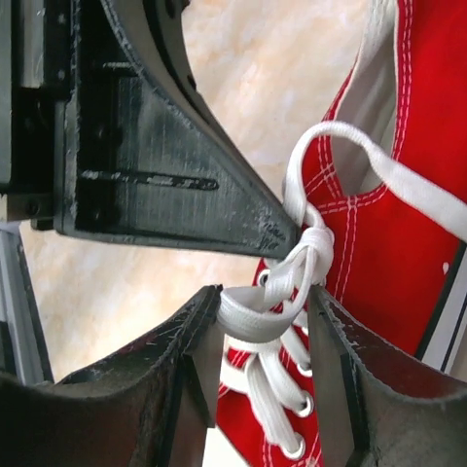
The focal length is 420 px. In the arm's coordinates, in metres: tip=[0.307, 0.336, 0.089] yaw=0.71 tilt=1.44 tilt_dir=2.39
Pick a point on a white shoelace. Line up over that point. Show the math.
White shoelace: at (261, 333)
Going straight down, the gripper lands at: (263, 294)
Error right in the image ≈ 0.008 m
Error up in the image ≈ -0.019 m
Image right, in the arm's axes = (cos(yaw), sin(yaw)) = (cos(0.71), sin(0.71)) = (0.758, 0.652)
Image up, in the arm's axes = (-sin(yaw), cos(yaw)) = (-0.652, 0.758)
Move = error right · image right + error up · image up = 0.008 · (0.758, 0.652) + (-0.019) · (-0.652, 0.758) = (0.018, -0.009) m
Target = tip + move = (0.307, 0.336) + (0.018, -0.009) = (0.325, 0.327) m
Length of the move = √(0.018² + (-0.009)²) = 0.02012 m
Lined up before moving (within 0.02 m)? 0.02012 ≥ 0.02, so no
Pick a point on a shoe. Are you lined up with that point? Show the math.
Shoe: at (453, 92)
Going straight down, the gripper lands at: (263, 294)
Error right in the image ≈ 0.077 m
Error up in the image ≈ 0.055 m
Image right, in the arm's axes = (cos(yaw), sin(yaw)) = (cos(0.71), sin(0.71)) = (0.758, 0.652)
Image up, in the arm's axes = (-sin(yaw), cos(yaw)) = (-0.652, 0.758)
Move = error right · image right + error up · image up = 0.077 · (0.758, 0.652) + 0.055 · (-0.652, 0.758) = (0.023, 0.092) m
Target = tip + move = (0.307, 0.336) + (0.023, 0.092) = (0.330, 0.428) m
Length of the move = √(0.023² + 0.092²) = 0.095 m
Lined up (within 0.02 m)? 0.095 ≥ 0.02, so no
